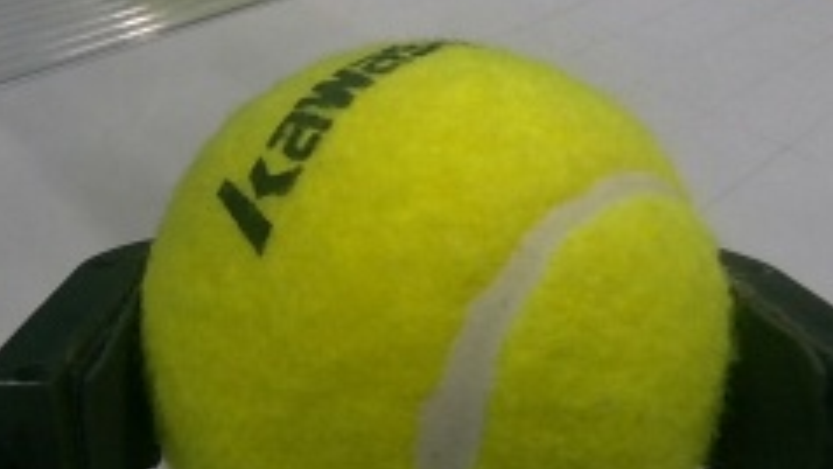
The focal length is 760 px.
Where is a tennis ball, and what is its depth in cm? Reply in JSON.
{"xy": [435, 292], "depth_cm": 5.3}
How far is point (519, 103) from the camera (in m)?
0.06
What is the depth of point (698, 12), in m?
0.34
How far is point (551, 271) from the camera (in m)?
0.05
